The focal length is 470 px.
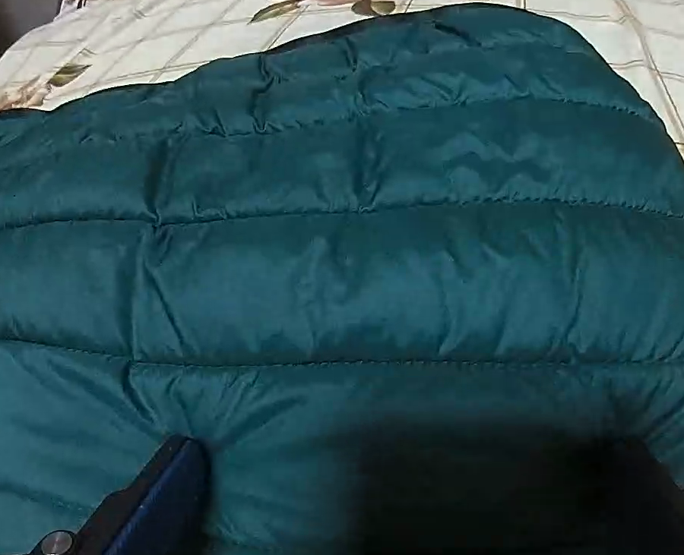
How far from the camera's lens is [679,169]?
0.120 meters

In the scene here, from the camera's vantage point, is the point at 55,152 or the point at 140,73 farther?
the point at 140,73

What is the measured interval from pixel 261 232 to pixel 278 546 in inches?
3.03

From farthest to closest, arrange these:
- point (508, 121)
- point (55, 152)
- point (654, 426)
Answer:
point (55, 152) → point (508, 121) → point (654, 426)

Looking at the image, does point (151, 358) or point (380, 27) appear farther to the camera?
point (380, 27)

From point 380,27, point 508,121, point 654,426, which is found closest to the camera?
point 654,426

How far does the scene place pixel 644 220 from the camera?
0.353 ft

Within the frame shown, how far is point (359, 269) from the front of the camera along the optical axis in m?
0.109

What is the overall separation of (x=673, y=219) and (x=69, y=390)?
171mm

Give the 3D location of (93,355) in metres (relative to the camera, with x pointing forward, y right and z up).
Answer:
(0.111, -0.066, -0.019)

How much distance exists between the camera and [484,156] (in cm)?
12.8

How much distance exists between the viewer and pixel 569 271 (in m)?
0.100

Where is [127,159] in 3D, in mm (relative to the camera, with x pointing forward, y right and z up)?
(152, -77, 43)

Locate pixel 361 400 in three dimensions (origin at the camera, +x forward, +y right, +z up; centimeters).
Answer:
(9.8, 0.4, -2.6)

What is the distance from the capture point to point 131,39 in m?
0.495

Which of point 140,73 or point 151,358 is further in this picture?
point 140,73

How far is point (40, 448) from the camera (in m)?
0.101

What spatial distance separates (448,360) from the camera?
101 millimetres

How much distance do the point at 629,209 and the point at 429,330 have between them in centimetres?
6.8

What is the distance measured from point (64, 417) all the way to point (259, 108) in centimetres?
12.3

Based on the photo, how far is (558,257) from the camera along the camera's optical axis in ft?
0.335

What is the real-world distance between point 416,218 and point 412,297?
0.023 meters

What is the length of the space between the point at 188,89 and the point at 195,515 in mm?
173
